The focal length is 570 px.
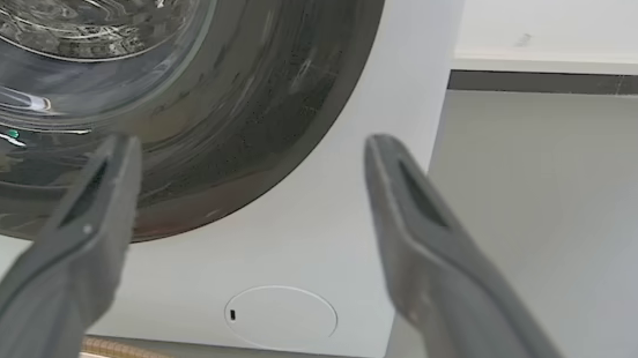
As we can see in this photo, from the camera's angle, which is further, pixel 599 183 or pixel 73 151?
pixel 599 183

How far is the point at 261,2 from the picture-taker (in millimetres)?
344

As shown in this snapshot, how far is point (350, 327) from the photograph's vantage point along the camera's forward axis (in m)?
0.618

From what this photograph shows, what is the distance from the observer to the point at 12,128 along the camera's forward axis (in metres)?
0.434

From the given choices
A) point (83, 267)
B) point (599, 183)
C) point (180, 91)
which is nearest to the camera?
point (83, 267)

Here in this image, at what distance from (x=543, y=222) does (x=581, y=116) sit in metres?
0.309

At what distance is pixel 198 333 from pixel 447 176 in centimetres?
48.2

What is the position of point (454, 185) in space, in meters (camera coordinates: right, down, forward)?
(0.204, 0.007, 0.921)

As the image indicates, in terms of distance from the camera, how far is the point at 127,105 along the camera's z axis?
0.425 metres

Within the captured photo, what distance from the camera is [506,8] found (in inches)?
40.30

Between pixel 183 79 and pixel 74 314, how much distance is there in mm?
335

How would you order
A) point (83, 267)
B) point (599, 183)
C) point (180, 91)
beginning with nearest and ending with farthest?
point (83, 267), point (180, 91), point (599, 183)

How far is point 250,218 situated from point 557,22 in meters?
0.780

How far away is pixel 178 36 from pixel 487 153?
69.6cm

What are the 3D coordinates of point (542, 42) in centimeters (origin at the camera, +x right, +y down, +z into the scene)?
(39.9, -24.9, 106.9)

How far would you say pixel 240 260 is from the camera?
0.552m

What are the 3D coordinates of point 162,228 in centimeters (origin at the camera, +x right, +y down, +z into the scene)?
(-12.8, 4.0, 45.8)

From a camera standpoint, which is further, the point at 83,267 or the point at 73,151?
the point at 73,151

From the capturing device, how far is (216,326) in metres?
0.625

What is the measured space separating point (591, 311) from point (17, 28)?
71.5cm

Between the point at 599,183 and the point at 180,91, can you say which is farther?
the point at 599,183

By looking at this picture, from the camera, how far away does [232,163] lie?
417 millimetres

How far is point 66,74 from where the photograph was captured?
17.64 inches
